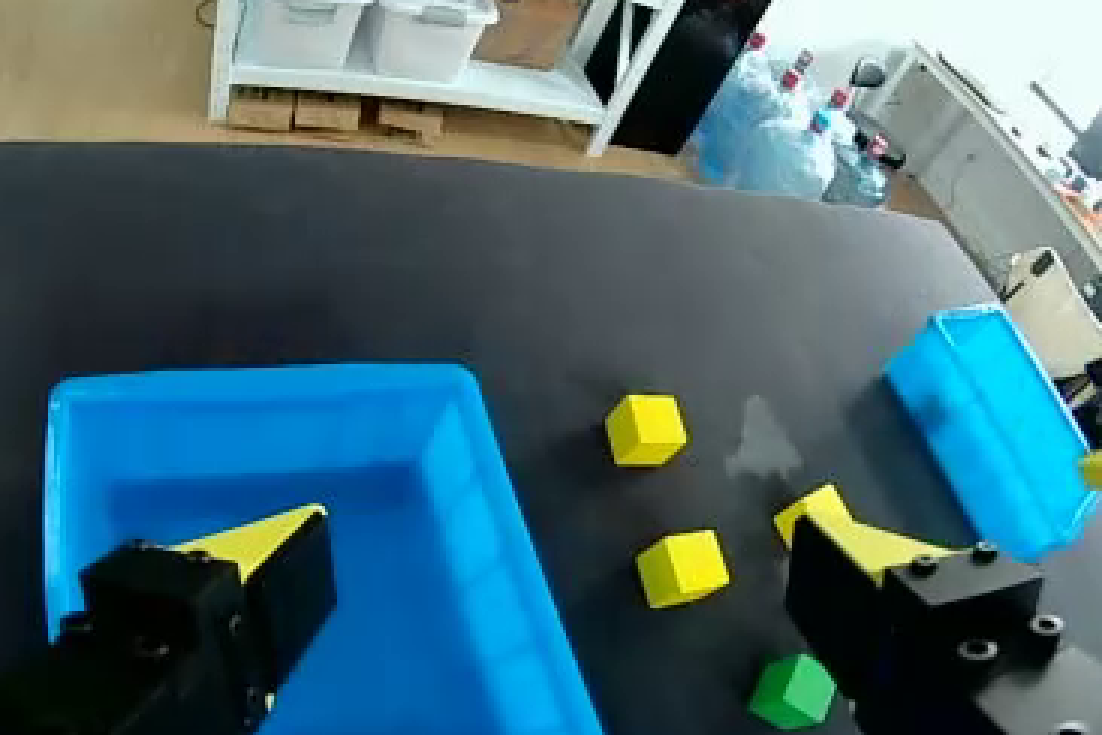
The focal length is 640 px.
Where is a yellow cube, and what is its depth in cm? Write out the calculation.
Position in the image: (645, 423)
Edge pixels: (609, 430), (684, 430)
Span in pixels = 684 - 609 = 75 px
Real span ≈ 4.1 cm
Distance from the camera = focal length · real span / span in pixels = 640 · 4.1 / 75 = 35.0 cm
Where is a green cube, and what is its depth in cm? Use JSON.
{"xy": [793, 694], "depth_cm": 24.5}
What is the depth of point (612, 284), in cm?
43.6
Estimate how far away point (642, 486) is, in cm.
33.6
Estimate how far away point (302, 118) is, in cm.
147.6
